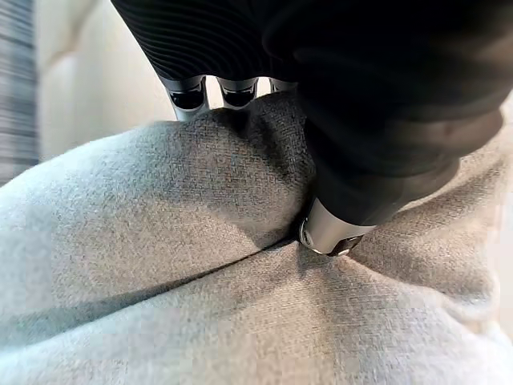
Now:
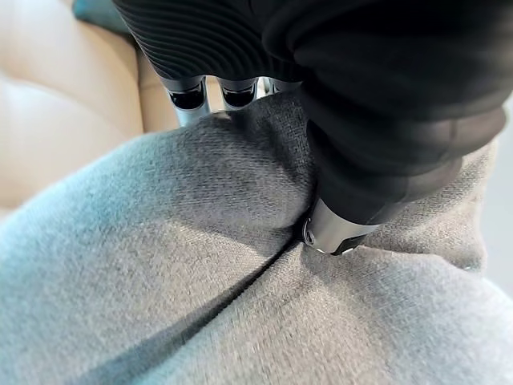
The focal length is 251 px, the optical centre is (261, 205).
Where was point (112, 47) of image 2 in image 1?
hidden
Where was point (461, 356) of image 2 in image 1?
out of view
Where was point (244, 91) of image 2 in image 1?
on the gripper
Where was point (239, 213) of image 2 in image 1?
moved
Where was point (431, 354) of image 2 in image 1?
out of view
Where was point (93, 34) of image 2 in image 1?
hidden
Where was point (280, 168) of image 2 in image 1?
moved
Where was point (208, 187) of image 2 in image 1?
moved
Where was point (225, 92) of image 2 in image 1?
on the gripper
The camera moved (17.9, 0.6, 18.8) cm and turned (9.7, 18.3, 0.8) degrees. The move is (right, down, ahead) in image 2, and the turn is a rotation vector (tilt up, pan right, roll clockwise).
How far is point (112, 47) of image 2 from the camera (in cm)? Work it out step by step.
In image 1: hidden, so can't triangulate
Depth by eye ≈ 58.3 cm
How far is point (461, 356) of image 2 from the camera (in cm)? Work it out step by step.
In image 1: out of view, so can't triangulate
Depth by eye ≈ 8.0 cm
